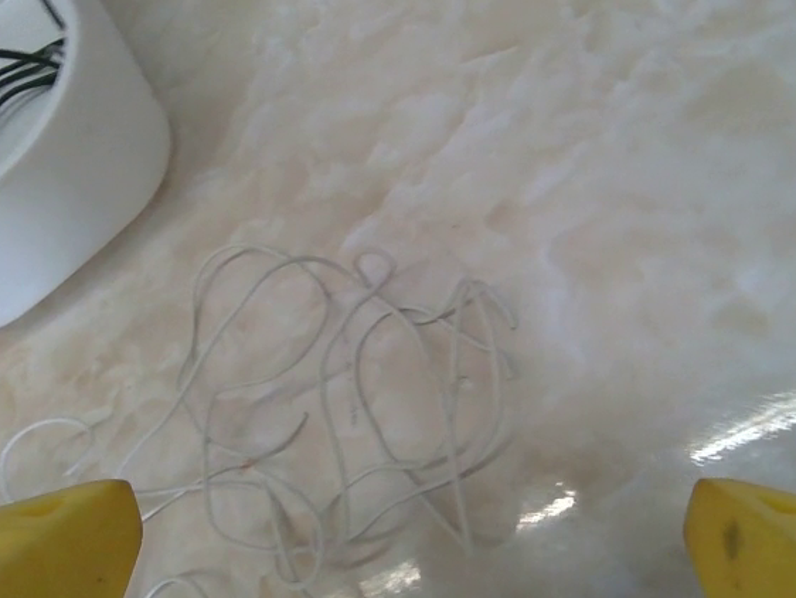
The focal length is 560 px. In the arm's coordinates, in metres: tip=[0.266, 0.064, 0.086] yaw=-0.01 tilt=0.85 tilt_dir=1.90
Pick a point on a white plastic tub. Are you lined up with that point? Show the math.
White plastic tub: at (74, 165)
Where the gripper would land if lowered vertically: (508, 501)
Error right in the picture ≈ -0.142 m
Error up in the picture ≈ 0.117 m
Picture right, in the arm's axes = (cos(yaw), sin(yaw)) = (cos(-0.01), sin(-0.01)) = (1.000, -0.010)
Picture up, in the arm's axes = (-sin(yaw), cos(yaw)) = (0.010, 1.000)
Move = error right × picture right + error up × picture up = -0.142 × (1.000, -0.010) + 0.117 × (0.010, 1.000) = (-0.141, 0.118) m
Target = tip + move = (0.266, 0.064) + (-0.141, 0.118) = (0.125, 0.182) m
Distance to move = √((-0.141)² + 0.118²) = 0.184 m
Lined up (within 0.02 m)? 0.184 ≥ 0.02, so no
